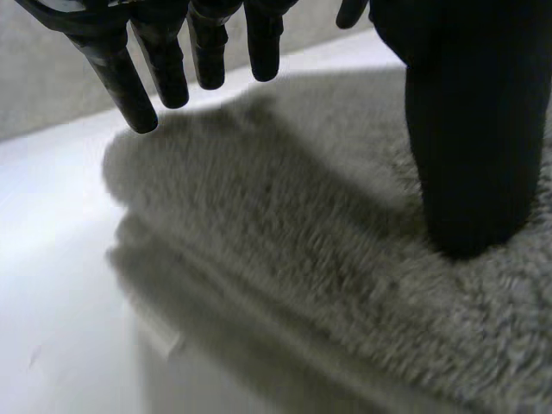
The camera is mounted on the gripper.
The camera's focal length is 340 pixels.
### I want to know how far the spot at <53, 302> is from the camera. Answer in millimetres.
222 mm

### I'd like to know the distance between the spot at <53, 302> and the spot at <56, 307>. Answer in millimetres.
6 mm

### Can you tell how far the spot at <47, 313> is from the camera? Answer in millimetres.
215 mm

